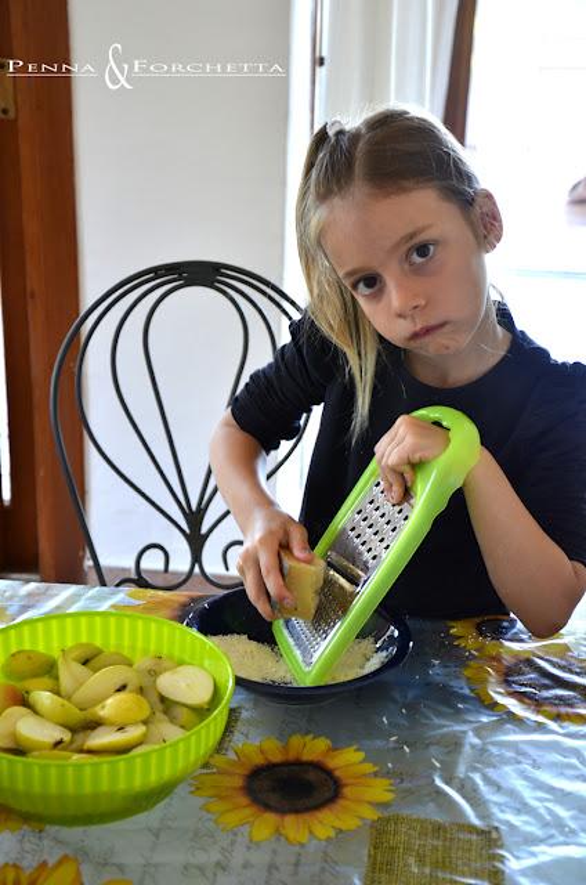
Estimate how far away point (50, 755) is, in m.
0.516
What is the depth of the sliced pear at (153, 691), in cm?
59.5
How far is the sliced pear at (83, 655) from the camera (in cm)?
63.3
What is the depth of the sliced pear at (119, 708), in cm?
55.0
